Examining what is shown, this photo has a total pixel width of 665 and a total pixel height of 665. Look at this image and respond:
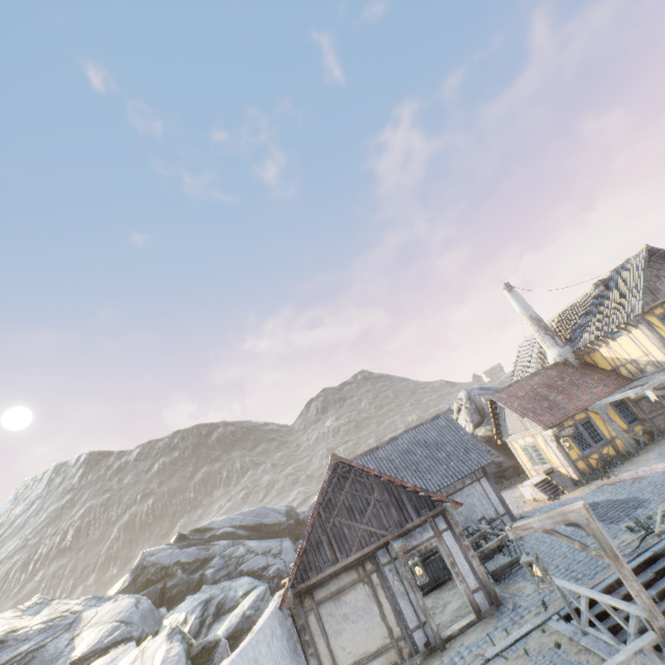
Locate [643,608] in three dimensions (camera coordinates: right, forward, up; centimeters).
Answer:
(499, 533, -442)

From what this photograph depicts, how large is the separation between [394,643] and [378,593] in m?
1.22

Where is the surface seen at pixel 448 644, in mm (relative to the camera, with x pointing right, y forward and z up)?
(3340, 9586, -9002)

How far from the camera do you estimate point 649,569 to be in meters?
8.74

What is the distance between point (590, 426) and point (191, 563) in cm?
2713

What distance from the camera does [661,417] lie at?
58.3 feet

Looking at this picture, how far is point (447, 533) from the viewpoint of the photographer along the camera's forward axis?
10922 millimetres

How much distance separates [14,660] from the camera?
14.1 m

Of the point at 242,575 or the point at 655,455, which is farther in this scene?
the point at 242,575

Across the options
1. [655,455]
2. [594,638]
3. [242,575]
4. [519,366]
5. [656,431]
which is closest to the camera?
[594,638]

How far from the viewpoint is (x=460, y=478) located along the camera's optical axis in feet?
51.6

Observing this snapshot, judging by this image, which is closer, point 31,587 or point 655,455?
point 655,455

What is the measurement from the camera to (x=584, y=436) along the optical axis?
17828 mm

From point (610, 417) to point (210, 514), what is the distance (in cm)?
8174

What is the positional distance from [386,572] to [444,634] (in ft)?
7.43

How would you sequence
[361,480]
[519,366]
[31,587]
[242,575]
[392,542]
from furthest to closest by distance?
[31,587] > [519,366] > [242,575] > [361,480] > [392,542]

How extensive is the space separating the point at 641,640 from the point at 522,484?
15.5 meters

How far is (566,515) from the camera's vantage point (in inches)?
235

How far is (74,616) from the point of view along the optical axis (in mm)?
17203

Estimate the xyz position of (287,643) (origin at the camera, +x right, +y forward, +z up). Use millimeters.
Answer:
(-1274, 9375, -8774)

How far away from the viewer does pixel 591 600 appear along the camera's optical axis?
28.0ft

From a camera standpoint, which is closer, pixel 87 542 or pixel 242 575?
pixel 242 575

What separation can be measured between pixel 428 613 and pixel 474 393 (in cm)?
2122
